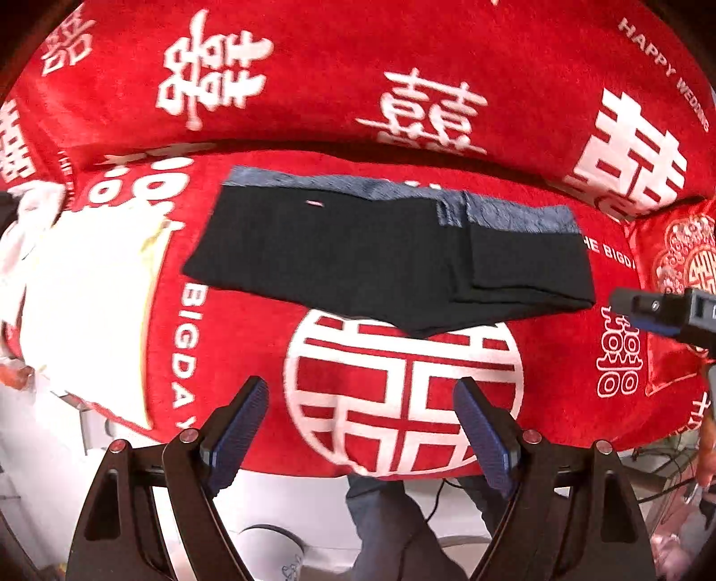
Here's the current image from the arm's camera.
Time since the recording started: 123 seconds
**need distance the grey-blue waistband near (409, 191) to the backrest near (359, 76)
Answer in centimetres.**
19.0

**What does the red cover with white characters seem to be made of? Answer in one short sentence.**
It seems to be made of soft fabric.

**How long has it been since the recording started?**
123 seconds

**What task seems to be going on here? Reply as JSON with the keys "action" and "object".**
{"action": "folding", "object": "black garment"}

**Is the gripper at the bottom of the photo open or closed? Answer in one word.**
Open

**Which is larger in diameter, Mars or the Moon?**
Mars is larger

